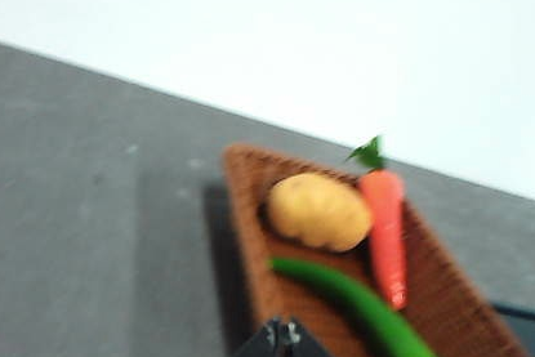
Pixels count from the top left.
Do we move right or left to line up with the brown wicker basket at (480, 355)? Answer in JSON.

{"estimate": "right"}

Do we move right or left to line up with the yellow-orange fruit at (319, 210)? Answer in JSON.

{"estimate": "right"}

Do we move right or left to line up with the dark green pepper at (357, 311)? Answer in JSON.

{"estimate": "right"}

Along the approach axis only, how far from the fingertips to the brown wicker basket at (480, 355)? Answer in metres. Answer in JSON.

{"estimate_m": 0.241}

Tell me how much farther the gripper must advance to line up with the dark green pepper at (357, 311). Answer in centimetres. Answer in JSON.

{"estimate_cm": 26.6}

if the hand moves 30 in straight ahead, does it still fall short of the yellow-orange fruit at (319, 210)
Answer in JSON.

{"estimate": false}

